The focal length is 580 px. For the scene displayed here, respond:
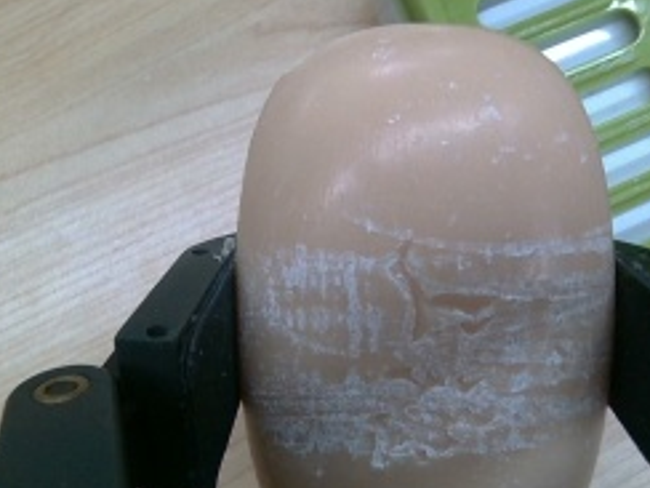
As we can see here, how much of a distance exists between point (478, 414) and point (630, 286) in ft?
0.091

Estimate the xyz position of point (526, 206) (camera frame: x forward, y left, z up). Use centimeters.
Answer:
(6.7, -2.4, 0.4)

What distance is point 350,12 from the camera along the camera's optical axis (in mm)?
167

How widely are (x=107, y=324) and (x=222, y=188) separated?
0.157ft

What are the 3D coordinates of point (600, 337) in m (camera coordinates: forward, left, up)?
(0.072, -0.036, -0.012)

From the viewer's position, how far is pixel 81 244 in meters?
0.160

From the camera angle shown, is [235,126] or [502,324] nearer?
[502,324]

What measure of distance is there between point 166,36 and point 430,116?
12.0 centimetres

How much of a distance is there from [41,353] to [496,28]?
0.494 feet

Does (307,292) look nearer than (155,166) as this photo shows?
Yes

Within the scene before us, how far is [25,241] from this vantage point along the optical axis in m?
0.160

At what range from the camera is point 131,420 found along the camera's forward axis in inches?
2.70

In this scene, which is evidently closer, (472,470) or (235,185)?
(472,470)

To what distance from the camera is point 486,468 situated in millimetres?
70

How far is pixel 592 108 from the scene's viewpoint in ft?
0.513

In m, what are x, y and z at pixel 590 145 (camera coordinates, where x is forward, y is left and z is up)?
(0.073, -0.034, 0.013)

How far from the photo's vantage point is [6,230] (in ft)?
0.526

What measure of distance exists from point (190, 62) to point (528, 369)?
0.132 meters

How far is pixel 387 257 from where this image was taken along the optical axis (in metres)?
0.066

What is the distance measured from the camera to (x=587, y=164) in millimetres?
72

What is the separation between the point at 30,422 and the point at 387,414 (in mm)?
40
